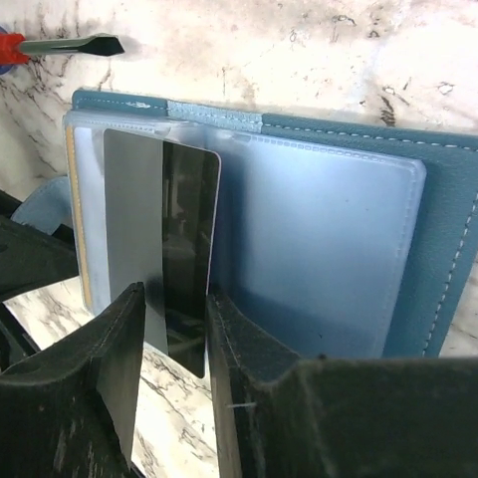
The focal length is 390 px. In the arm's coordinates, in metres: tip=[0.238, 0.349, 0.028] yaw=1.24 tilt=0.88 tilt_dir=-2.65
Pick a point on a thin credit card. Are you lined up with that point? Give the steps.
Thin credit card: at (160, 183)
Spot straight below the gripper: (174, 292)
Gap right in the image ≈ 0.002 m
Gap up in the image ≈ 0.043 m
Image right, in the arm's axes = (cos(yaw), sin(yaw)) = (cos(1.24), sin(1.24)) = (0.325, 0.946)
Image up, in the arm's axes = (-sin(yaw), cos(yaw)) = (-0.946, 0.325)
Move = gap right × image right + gap up × image up = 0.002 × (0.325, 0.946) + 0.043 × (-0.946, 0.325) = (-0.040, 0.016) m
Goal = tip + move = (0.238, 0.349) + (-0.040, 0.016) = (0.198, 0.365) m
Distance to move = √((-0.040)² + 0.016²) = 0.043 m
Lined up (within 0.02 m)? 0.043 ≥ 0.02, so no
